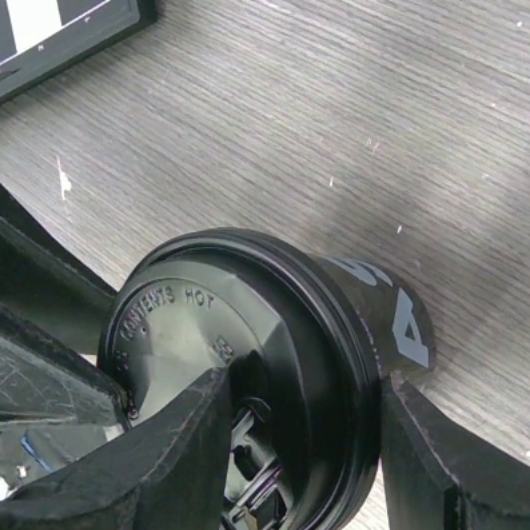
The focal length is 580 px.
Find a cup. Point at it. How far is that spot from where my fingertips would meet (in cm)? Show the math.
Where the fingertips would meet: at (304, 387), depth ≈ 14.9 cm
Cup: at (399, 323), depth ≈ 20.4 cm
Forward = object depth - fingertip depth = 20.4 - 14.9 = 5.5 cm
Right of the fingertips ≈ 3.3 cm
Down from the fingertips ≈ -1.6 cm
Distance = √(forward² + right² + down²) = √(5.5² + 3.3² + (-1.6)²) = 6.6 cm
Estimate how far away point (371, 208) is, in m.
0.225
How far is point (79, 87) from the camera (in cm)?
29.7
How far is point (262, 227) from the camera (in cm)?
25.2
